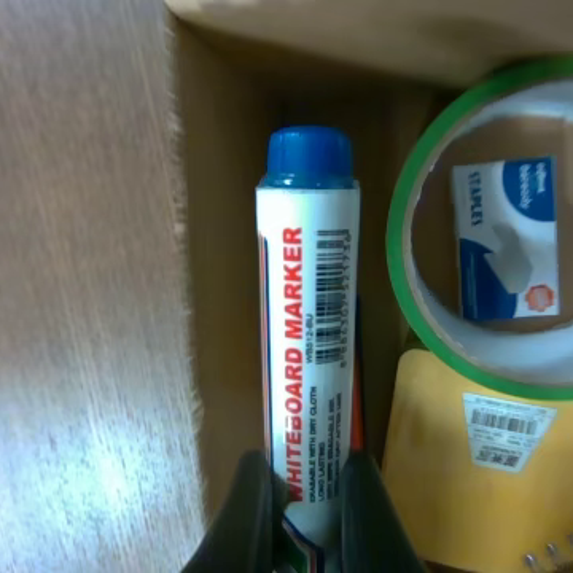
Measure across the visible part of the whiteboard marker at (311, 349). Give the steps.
True span ≈ 1.5 cm
Edge pixels: (263, 349), (355, 349)
Span in pixels = 355 − 263 = 92 px
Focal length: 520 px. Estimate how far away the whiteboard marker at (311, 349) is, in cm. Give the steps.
Depth = focal length × true span ÷ span in pixels = 520 × 1.5 ÷ 92 = 8.5 cm
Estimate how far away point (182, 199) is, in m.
0.096
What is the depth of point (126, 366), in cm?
21.9
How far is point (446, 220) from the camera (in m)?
0.177
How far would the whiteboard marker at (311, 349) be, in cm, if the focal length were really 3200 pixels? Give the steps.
Depth = focal length × true span ÷ span in pixels = 3200 × 1.5 ÷ 92 = 52.2 cm
